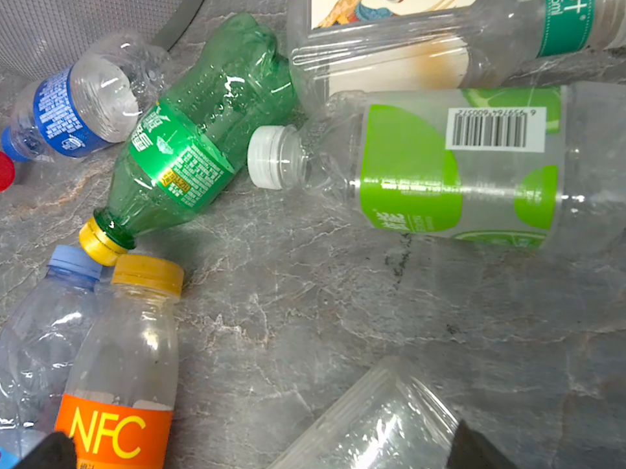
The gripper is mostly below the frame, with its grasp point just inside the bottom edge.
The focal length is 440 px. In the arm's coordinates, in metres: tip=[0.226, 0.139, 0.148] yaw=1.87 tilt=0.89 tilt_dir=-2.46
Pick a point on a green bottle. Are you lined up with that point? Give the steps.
Green bottle: at (184, 158)
Spot straight below the gripper: (372, 411)
Gap right in the image ≈ -0.082 m
Gap up in the image ≈ 0.121 m
Image right, in the arm's axes = (cos(yaw), sin(yaw)) = (cos(1.87), sin(1.87)) = (-0.295, 0.956)
Image up, in the arm's axes = (-sin(yaw), cos(yaw)) = (-0.956, -0.295)
Move = gap right × image right + gap up × image up = -0.082 × (-0.295, 0.956) + 0.121 × (-0.956, -0.295) = (-0.091, -0.114) m
Target = tip + move = (0.226, 0.139) + (-0.091, -0.114) = (0.135, 0.025) m
Length of the move = √((-0.091)² + (-0.114)²) = 0.146 m
Lined up (within 0.02 m)? 0.146 ≥ 0.02, so no
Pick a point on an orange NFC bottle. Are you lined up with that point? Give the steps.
Orange NFC bottle: at (115, 417)
Spot straight below the gripper: (372, 411)
Gap right in the image ≈ -0.114 m
Gap up in the image ≈ -0.002 m
Image right, in the arm's axes = (cos(yaw), sin(yaw)) = (cos(1.87), sin(1.87)) = (-0.295, 0.956)
Image up, in the arm's axes = (-sin(yaw), cos(yaw)) = (-0.956, -0.295)
Move = gap right × image right + gap up × image up = -0.114 × (-0.295, 0.956) + (-0.002) × (-0.956, -0.295) = (0.036, -0.108) m
Target = tip + move = (0.226, 0.139) + (0.036, -0.108) = (0.262, 0.031) m
Length of the move = √(0.036² + (-0.108)²) = 0.114 m
Lined up (within 0.02 m)? 0.114 ≥ 0.02, so no
